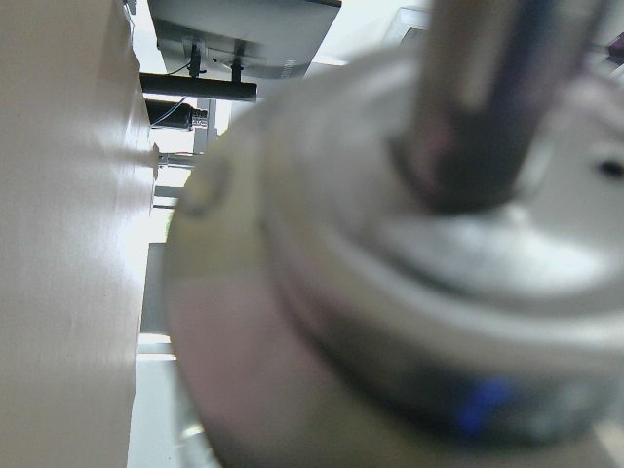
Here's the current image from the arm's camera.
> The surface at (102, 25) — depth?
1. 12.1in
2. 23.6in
2.
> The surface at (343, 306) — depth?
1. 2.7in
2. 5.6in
2.
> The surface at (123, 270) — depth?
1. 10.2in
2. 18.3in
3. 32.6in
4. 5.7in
3.
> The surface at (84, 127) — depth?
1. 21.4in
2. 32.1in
1.
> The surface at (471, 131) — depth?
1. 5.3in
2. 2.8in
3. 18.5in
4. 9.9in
1.
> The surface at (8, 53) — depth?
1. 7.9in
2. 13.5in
2.
